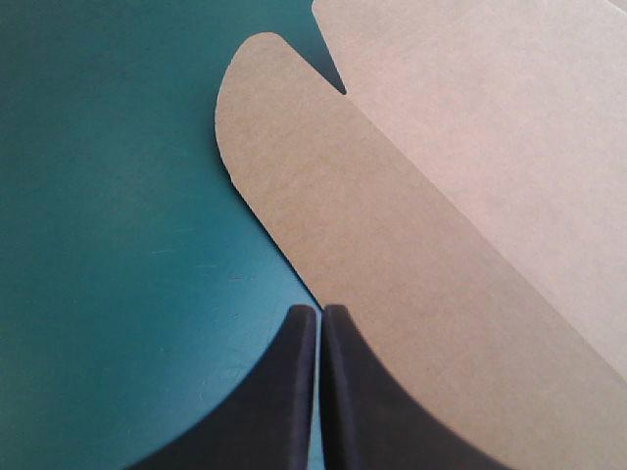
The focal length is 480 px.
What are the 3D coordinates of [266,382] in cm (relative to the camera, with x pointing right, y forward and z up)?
(-0.8, 8.3, -2.9)

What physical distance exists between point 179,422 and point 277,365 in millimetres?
187

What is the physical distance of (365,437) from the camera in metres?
0.067

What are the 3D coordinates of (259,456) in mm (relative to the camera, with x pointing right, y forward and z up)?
(-7, 61, -31)

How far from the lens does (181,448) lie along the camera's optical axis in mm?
63

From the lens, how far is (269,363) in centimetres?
8.9

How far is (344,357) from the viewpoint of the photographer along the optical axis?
0.301ft

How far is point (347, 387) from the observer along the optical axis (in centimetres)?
8.2

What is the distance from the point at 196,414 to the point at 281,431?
0.203 metres

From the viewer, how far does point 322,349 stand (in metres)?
0.103

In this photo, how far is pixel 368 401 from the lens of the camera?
0.077 metres

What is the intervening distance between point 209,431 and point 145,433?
0.204 metres

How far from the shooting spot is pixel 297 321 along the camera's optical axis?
106 millimetres

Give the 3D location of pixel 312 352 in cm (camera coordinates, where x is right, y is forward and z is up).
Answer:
(0.0, 9.7, -2.8)

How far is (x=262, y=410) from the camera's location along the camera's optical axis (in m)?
0.074
